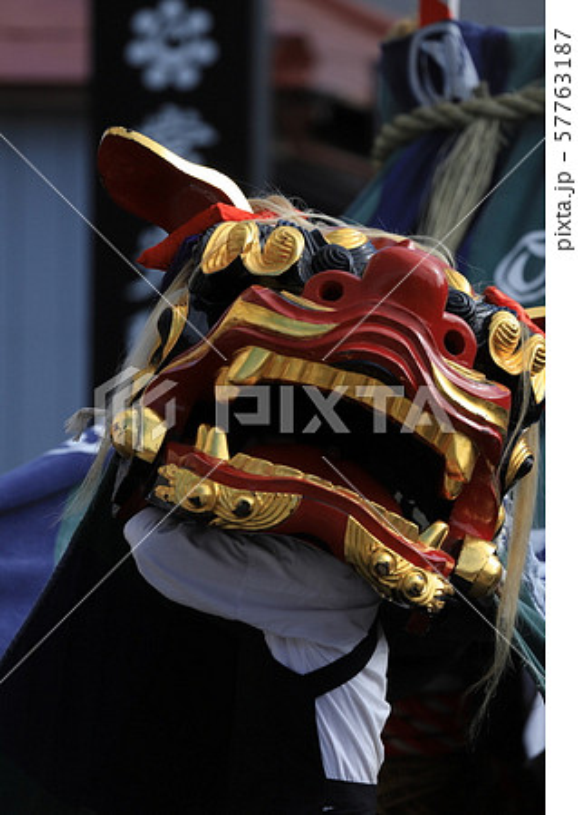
teleop here, will the twisted straw rope fit between the pads at 2.7 cm open?
A) Yes
B) No
-> B) No
What's the z-distance of the twisted straw rope from the camera?
A) 382 cm
B) 81 cm
C) 176 cm
-> A) 382 cm
